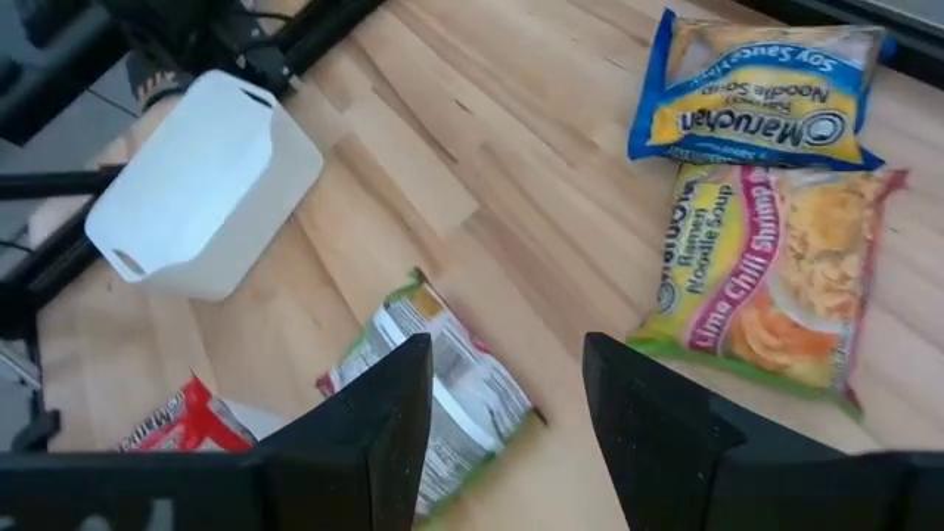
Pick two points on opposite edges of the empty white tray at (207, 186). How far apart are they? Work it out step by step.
Physical size: about 15.1 cm
Edge pixels: (142, 143), (268, 242)
Size in pixels = sqrt((268 - 142)^2 + (242 - 143)^2) = 160 px
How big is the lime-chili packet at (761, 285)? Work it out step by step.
Physical size: about 11.8 cm
Edge pixels: (739, 372), (791, 170)
Size in pixels = sqrt((791 - 739)^2 + (372 - 170)^2) = 209 px
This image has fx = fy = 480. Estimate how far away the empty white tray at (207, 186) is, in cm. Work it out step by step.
Distance from the camera = focal length * physical size / size in pixels = 480 * 15.1 / 160 = 45.3 cm
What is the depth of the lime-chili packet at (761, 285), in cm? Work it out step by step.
Distance from the camera = focal length * physical size / size in pixels = 480 * 11.8 / 209 = 27.1 cm
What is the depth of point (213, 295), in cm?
43.7
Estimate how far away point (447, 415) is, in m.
0.281
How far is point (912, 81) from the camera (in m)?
0.298
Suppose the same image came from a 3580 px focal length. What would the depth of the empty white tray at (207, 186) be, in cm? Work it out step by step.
Distance from the camera = focal length * physical size / size in pixels = 3580 * 15.1 / 160 = 337.9 cm
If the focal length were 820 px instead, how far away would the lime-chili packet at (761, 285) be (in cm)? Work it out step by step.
Distance from the camera = focal length * physical size / size in pixels = 820 * 11.8 / 209 = 46.3 cm
